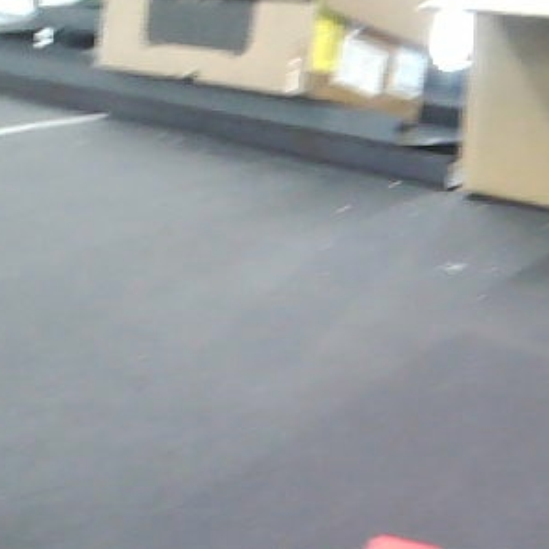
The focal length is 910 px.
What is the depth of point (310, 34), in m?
1.199
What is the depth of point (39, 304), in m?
0.799
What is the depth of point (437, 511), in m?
0.537
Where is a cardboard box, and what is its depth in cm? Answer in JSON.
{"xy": [264, 46], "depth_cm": 125.0}
